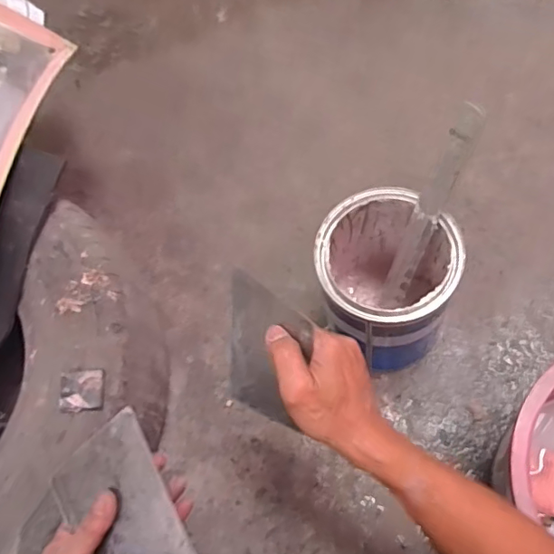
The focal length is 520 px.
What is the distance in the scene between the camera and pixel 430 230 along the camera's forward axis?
59.4 cm

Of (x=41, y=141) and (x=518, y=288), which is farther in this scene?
(x=41, y=141)

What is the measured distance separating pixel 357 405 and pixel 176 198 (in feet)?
1.95

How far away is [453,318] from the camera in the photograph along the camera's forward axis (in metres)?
0.74

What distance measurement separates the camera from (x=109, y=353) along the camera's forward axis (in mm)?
615

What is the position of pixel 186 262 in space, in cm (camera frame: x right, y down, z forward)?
(-13.9, -2.0, 85.3)

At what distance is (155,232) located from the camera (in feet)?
2.92

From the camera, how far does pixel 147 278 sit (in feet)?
2.75

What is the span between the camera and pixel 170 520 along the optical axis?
1.314ft

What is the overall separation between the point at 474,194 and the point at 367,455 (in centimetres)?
58.4

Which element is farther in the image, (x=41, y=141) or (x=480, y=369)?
(x=41, y=141)

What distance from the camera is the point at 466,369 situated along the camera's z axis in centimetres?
70.3

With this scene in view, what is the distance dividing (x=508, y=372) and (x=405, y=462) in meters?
0.38

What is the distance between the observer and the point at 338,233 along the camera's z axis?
670 mm

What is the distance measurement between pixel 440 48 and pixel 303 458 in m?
0.78

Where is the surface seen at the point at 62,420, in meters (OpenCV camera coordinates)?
(-0.227, 0.156, 0.584)

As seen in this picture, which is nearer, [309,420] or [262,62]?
[309,420]

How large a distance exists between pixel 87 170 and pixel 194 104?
21.5cm

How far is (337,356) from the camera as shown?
16.00 inches

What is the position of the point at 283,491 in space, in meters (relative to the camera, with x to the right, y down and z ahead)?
(0.010, 0.289, 0.682)

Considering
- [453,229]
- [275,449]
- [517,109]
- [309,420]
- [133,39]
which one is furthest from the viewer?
[133,39]

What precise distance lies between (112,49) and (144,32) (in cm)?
7.0

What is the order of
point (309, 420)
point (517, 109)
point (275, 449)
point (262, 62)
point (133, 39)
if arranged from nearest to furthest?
point (309, 420) < point (275, 449) < point (517, 109) < point (262, 62) < point (133, 39)
